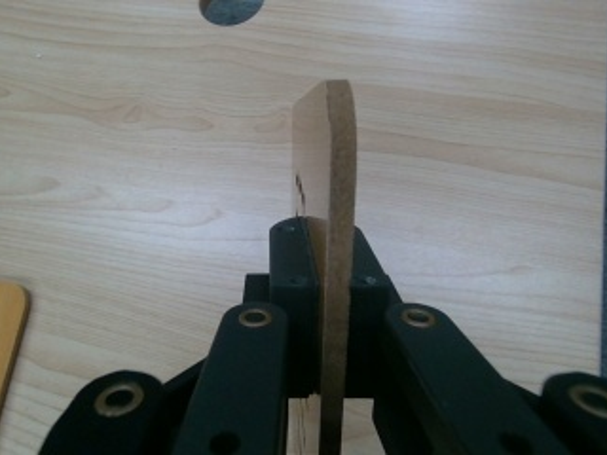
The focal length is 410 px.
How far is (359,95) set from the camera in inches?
10.56

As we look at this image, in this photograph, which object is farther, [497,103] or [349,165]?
[497,103]

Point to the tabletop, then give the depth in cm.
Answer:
(67,143), 27.5 cm

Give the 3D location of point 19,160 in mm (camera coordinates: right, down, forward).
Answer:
(-198, -47, 274)

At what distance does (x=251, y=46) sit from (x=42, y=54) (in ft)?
0.531

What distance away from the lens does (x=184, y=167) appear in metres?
0.263

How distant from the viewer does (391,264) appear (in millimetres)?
236

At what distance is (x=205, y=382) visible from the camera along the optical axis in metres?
0.057

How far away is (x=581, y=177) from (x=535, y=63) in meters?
0.078

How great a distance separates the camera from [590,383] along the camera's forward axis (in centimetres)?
6.1

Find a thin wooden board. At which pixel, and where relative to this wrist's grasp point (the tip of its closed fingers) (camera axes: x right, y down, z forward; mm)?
[329, 162], offset (2, -17, -46)

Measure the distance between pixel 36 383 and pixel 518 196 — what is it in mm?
300

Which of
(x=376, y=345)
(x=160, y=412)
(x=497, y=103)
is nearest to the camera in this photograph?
(x=160, y=412)

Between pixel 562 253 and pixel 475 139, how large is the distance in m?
0.080

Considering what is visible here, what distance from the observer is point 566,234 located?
235 millimetres

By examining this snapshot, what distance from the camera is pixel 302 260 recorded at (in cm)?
8.8

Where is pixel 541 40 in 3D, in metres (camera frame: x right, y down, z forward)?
(0.150, -0.119, 0.269)

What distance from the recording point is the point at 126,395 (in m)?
0.058
